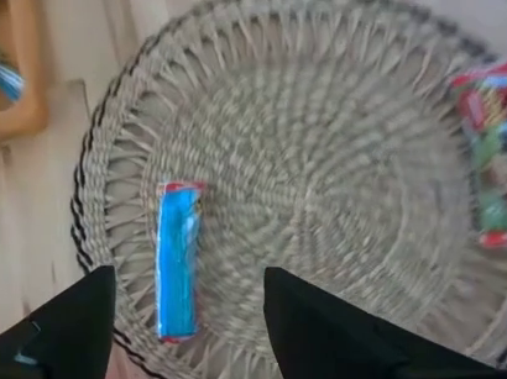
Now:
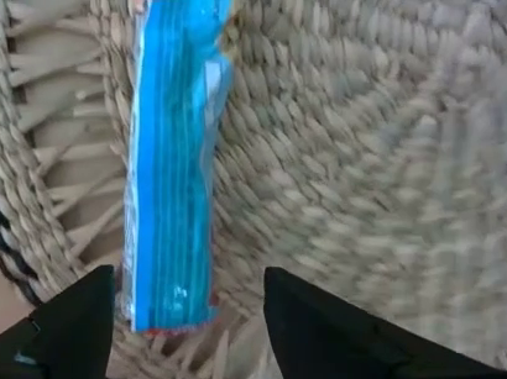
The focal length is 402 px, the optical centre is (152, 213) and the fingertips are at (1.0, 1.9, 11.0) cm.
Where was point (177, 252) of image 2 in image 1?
[177, 298]
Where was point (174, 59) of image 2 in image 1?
[174, 217]
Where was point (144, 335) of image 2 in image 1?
[165, 344]
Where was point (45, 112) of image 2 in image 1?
[120, 240]
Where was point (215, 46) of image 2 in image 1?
[190, 211]
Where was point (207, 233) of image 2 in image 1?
[191, 289]
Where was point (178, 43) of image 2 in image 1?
[175, 211]
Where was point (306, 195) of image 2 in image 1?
[241, 274]
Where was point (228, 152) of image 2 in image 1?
[203, 254]
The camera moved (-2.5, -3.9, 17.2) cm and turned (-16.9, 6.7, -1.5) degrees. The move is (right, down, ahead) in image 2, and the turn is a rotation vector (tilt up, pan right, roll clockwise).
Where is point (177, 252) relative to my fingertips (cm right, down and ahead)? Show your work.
Same point in image 1: (177, 298)
Lens distortion: small
Without the rotation = (177, 298) rotated by (16.9, -6.7, 1.5) degrees = (129, 178)
Shift in y = 178 − 252 = -74 px
Pixels from centre = 178 − 213 = -35 px
Depth = (focal length × move down − pixels from centre × move ahead) ÷ shift = (402 × (-3.9) − (-35) × 17.2) ÷ (-74) = (-1567.8 − (-602)) ÷ (-74) = -965.8 ÷ (-74) = 13.1 cm
Right of the camera = (x − centre x) × depth ÷ focal length = (177 − 152) × 13.1 ÷ 402 = 0.8 cm
Down from the camera = (y − centre y) × depth ÷ focal length = (252 − 213) × 13.1 ÷ 402 = 1.3 cm
Offset = (right, down, depth) − fingertips = (0.8, 1.3, 13.1) − (1.0, 1.9, 11.0) = (-0.2, -0.6, 2.1) cm
Between the fingers? no
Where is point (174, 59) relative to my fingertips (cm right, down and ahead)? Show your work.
Same point in image 1: (174, 217)
Lens distortion: small
Without the rotation = (174, 217) rotated by (16.9, -6.7, 1.5) degrees = (128, 95)
Shift in x = 128 − 174 = -46 px
Pixels from centre = 128 − 152 = -24 px
Depth = (focal length × move right − pixels from centre × move ahead) ÷ shift = (402 × (-2.5) − (-24) × 17.2) ÷ (-46) = (-1005 − (-412.8)) ÷ (-46) = -592.2 ÷ (-46) = 12.9 cm
Right of the camera = (x − centre x) × depth ÷ focal length = (174 − 152) × 12.9 ÷ 402 = 0.7 cm
Down from the camera = (y − centre y) × depth ÷ focal length = (59 − 213) × 12.9 ÷ 402 = -4.9 cm
Offset = (right, down, depth) − fingertips = (0.7, -4.9, 12.9) − (1.0, 1.9, 11.0) = (-0.3, -6.8, 1.9) cm
Between the fingers? no
